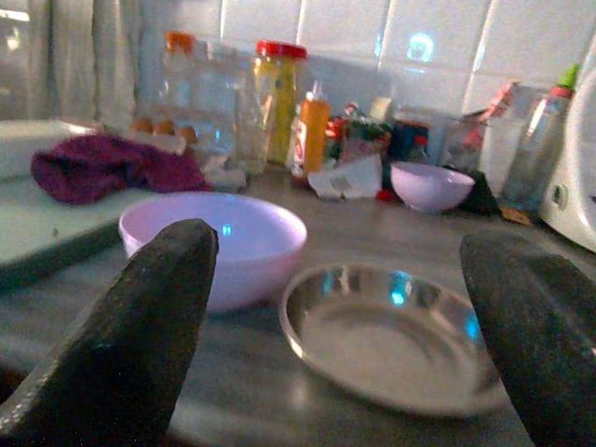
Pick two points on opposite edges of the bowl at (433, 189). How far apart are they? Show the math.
True size: about 12.2 cm
Endpoints: (391, 181), (465, 196)
Apparent size = sqrt((465 - 391)^2 + (196 - 181)^2) = 76 px
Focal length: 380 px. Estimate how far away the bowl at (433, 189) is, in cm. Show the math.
Depth = focal length * true size / apparent size = 380 * 12.2 / 76 = 61.0 cm
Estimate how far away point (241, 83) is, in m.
0.726
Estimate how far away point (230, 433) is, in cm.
19.0
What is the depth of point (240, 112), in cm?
71.6
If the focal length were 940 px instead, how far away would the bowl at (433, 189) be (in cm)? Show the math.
Depth = focal length * true size / apparent size = 940 * 12.2 / 76 = 150.9 cm
